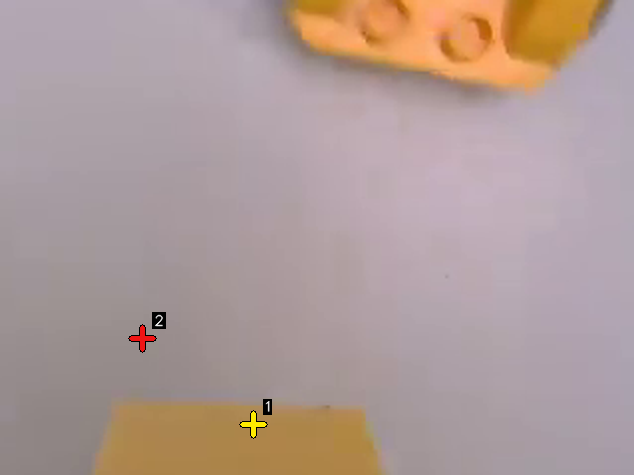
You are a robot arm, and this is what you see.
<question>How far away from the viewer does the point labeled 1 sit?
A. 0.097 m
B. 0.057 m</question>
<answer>A</answer>
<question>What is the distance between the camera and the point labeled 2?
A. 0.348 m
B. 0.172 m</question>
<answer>B</answer>
